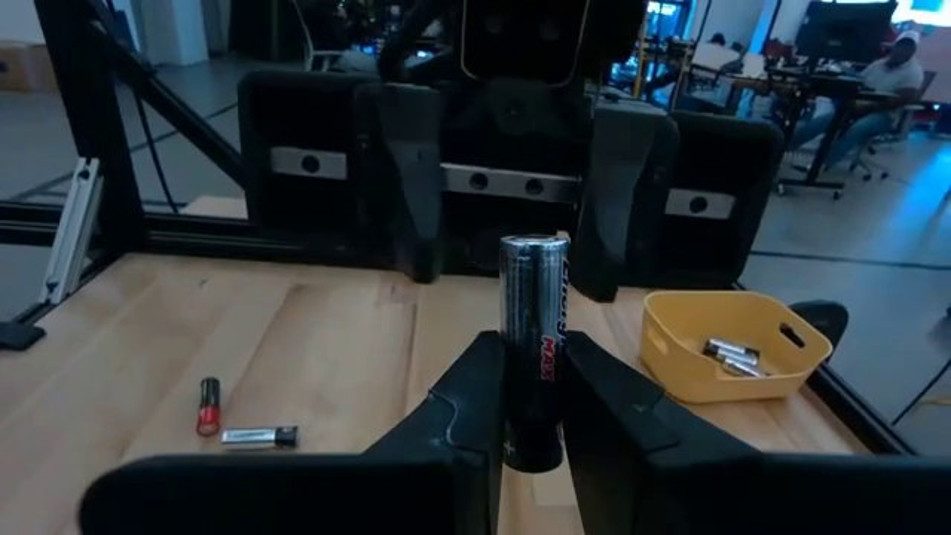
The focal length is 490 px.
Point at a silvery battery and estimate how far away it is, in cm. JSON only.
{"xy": [535, 318], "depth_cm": 9.6}
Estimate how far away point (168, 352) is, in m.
0.413
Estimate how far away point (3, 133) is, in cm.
332.1
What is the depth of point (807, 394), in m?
0.458
